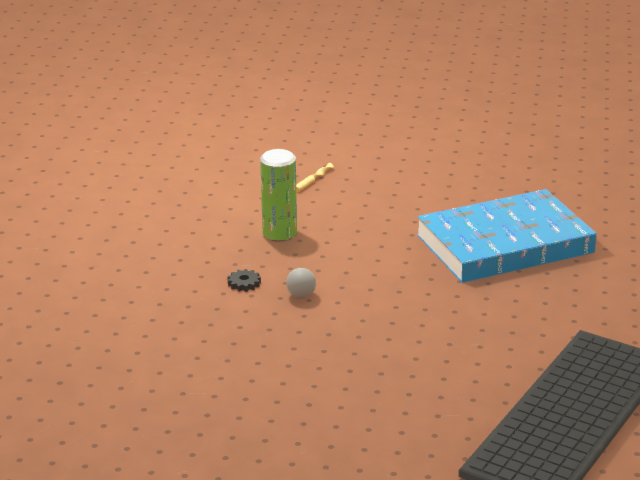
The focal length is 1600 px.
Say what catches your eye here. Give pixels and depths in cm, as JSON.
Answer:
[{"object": "book", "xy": [505, 235], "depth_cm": 236.7}, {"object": "keyboard", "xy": [563, 415], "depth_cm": 200.8}]

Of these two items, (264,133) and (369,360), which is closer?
(369,360)

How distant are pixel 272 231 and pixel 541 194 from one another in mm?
424

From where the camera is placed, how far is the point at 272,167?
2.356 metres

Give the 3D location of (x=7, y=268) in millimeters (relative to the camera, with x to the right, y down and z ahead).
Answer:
(-461, 42, 2360)

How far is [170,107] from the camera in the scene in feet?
9.314

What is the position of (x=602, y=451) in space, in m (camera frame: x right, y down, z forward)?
(0.346, 0.259, 1.960)

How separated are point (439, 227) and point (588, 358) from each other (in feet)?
1.215

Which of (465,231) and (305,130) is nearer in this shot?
(465,231)

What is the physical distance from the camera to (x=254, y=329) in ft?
7.257

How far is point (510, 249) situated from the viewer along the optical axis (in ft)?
7.649

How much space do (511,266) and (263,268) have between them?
0.363 metres

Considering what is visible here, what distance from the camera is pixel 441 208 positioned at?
2.509 meters

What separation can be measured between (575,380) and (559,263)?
32.1cm

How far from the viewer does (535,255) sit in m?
2.344

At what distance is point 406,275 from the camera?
7.657 feet

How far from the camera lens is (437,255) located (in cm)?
238.1
